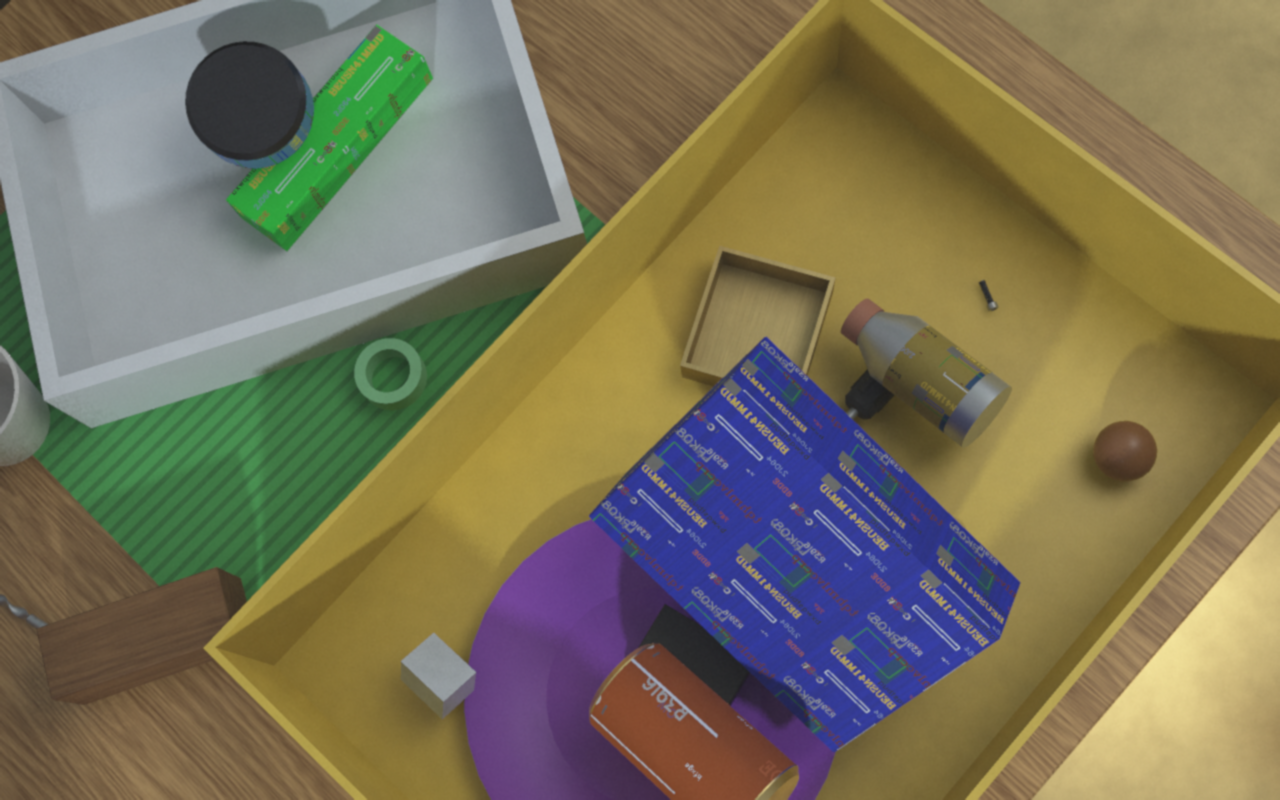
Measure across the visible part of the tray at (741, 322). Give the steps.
Actual size ≈ 8.6 cm
Opposite edges: (698, 309), (816, 345)
Size in the image = sqrt((816 - 698)^2 + (345 - 309)^2) = 123 px
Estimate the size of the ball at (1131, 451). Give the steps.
Actual size ≈ 4.0 cm
Opposite edges: (1093, 451), (1156, 451)
Size in the image = 1156 - 1093 = 63 px
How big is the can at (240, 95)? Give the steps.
Actual size ≈ 8.9 cm
Opposite edges: (204, 59), (295, 150)
Size in the image = sqrt((295 - 204)^2 + (150 - 59)^2) = 129 px
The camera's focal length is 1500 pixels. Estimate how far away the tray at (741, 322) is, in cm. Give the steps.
Distance = focal length * actual size / size in the image = 1500 * 8.6 / 123 = 104.9 cm
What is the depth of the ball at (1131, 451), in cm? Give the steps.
Distance = focal length * actual size / size in the image = 1500 * 4.0 / 63 = 95.2 cm
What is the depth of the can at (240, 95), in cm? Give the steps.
Distance = focal length * actual size / size in the image = 1500 * 8.9 / 129 = 103.5 cm
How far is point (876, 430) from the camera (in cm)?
103.8
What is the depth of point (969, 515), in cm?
101.8
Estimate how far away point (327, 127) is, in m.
1.088
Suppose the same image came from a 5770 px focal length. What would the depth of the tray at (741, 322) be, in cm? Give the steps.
Distance = focal length * actual size / size in the image = 5770 * 8.6 / 123 = 403.4 cm
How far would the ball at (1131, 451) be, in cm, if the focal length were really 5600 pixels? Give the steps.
Distance = focal length * actual size / size in the image = 5600 * 4.0 / 63 = 355.6 cm
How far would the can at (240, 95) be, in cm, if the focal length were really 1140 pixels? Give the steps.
Distance = focal length * actual size / size in the image = 1140 * 8.9 / 129 = 78.7 cm
